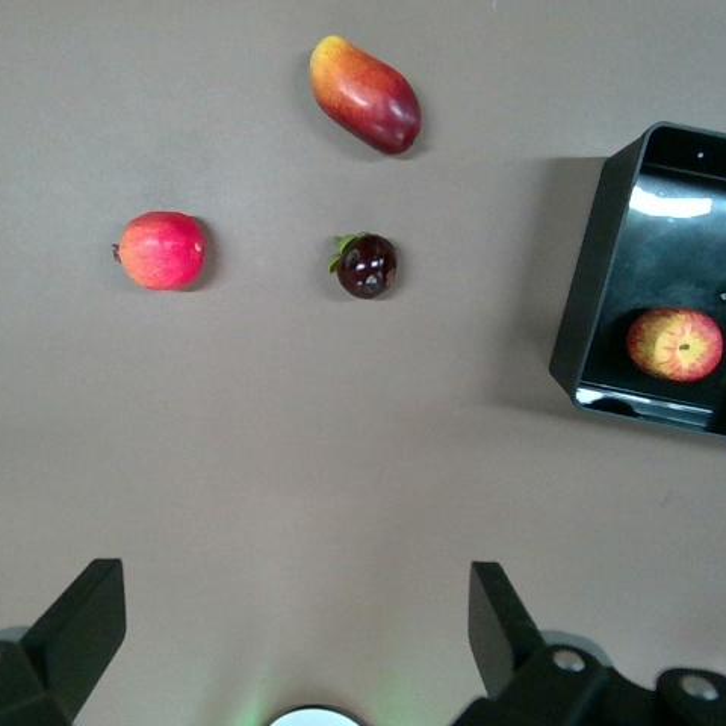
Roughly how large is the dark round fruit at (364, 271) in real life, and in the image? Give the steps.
Real size: about 6.1 cm
Edges: (357, 297), (375, 234)
Size in the image = sqrt((375 - 357)^2 + (297 - 234)^2) = 66 px
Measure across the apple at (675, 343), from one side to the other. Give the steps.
Real size: about 6.6 cm
Edges: (675, 307), (675, 380)
Size in the image = 380 - 307 = 73 px
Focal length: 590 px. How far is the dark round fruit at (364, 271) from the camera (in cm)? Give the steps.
Distance = focal length * real size / size in the image = 590 * 6.1 / 66 = 54.5 cm
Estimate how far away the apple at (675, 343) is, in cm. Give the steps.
Distance = focal length * real size / size in the image = 590 * 6.6 / 73 = 53.3 cm
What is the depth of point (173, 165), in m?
0.58
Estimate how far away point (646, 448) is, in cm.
61.6
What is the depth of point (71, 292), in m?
0.62
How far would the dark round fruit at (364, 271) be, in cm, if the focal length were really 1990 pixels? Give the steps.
Distance = focal length * real size / size in the image = 1990 * 6.1 / 66 = 183.9 cm
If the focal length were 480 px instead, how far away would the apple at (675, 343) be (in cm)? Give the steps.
Distance = focal length * real size / size in the image = 480 * 6.6 / 73 = 43.4 cm
